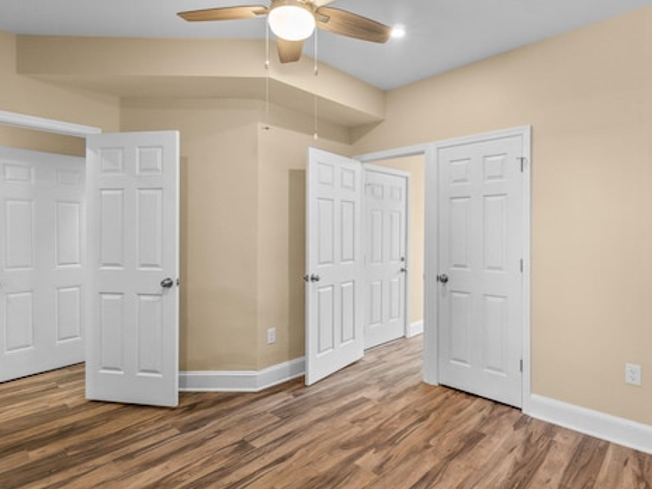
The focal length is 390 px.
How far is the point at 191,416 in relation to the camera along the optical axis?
291cm

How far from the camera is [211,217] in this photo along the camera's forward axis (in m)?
3.35

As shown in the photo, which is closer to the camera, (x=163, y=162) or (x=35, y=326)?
(x=163, y=162)

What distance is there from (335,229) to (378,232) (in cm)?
96

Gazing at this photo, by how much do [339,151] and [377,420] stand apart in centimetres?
251

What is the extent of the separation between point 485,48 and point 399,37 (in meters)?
0.66

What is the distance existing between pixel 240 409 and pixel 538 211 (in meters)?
2.59

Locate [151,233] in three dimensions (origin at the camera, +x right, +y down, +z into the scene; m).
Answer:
(-1.30, -0.09, 3.11)

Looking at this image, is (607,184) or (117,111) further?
(117,111)

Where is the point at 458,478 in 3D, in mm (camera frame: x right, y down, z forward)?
(715, 1246, 2081)

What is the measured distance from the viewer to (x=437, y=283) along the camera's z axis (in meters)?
3.31

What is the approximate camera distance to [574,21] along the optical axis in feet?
7.71

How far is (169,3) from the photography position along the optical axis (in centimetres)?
245

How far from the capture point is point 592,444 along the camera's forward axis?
230cm

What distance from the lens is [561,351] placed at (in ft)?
8.43

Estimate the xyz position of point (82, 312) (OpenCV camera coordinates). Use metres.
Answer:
(-2.37, 0.66, 4.16)

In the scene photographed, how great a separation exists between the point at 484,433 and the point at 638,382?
0.98m

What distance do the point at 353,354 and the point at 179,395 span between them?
1.53m

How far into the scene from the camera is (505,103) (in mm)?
2823

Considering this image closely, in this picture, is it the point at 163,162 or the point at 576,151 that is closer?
the point at 576,151

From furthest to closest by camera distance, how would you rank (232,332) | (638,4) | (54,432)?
(232,332)
(54,432)
(638,4)

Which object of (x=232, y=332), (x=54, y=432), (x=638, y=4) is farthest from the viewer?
(x=232, y=332)

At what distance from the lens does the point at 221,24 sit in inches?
106
